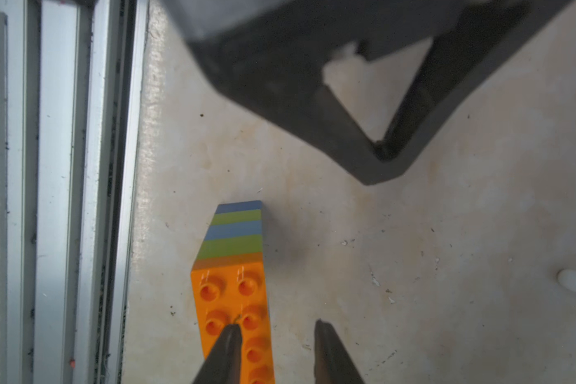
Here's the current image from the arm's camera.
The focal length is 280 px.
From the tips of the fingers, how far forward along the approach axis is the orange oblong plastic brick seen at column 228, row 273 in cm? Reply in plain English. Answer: Approx. 2.0 centimetres.
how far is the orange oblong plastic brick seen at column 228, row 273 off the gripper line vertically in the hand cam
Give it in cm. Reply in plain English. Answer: Shift 0.4 centimetres up to line up.
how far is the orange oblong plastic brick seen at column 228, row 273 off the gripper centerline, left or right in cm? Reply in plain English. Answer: 2.1 centimetres to the left, roughly.
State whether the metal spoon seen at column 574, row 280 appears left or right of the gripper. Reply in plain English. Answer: Confirmed: right.
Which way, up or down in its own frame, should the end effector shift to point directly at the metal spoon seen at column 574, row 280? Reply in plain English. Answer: Move down.
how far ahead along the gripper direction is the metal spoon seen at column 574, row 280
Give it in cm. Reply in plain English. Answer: It's 10.6 centimetres.
